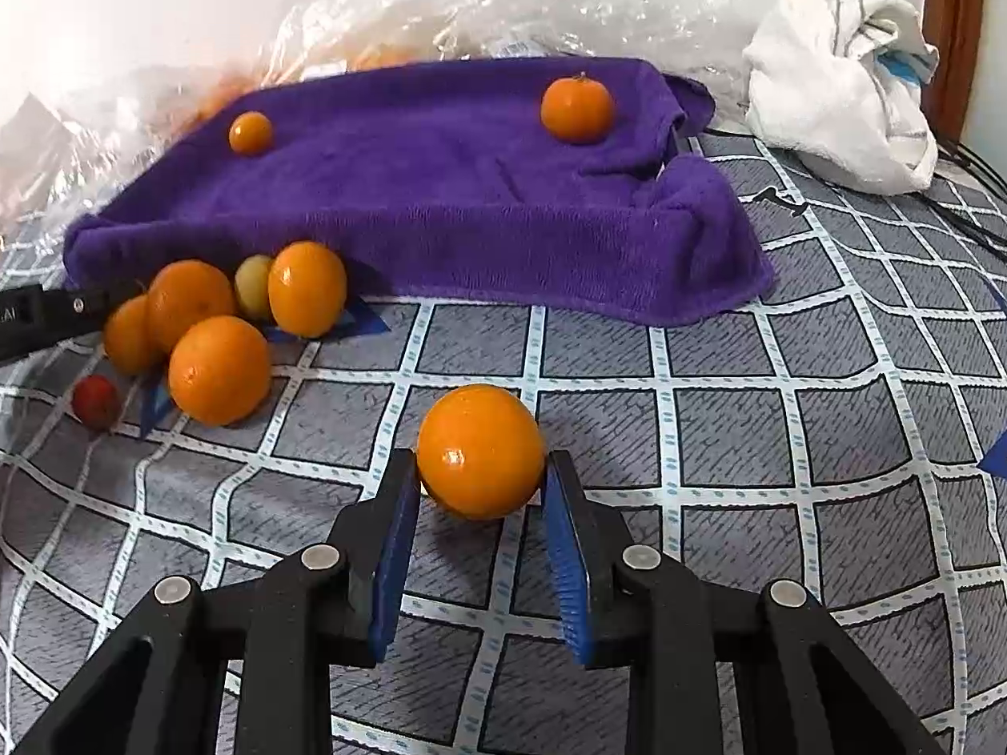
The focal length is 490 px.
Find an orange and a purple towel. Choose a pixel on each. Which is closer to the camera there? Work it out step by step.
Orange: pixel (481, 452), depth ≈ 10.4 cm
Purple towel: pixel (432, 174), depth ≈ 25.6 cm
Compare the depths: 10.4 < 25.6
Closer: orange
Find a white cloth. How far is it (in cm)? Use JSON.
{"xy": [832, 98], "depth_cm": 19.1}
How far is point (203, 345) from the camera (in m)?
0.153
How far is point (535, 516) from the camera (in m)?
0.126
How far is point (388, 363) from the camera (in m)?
0.173
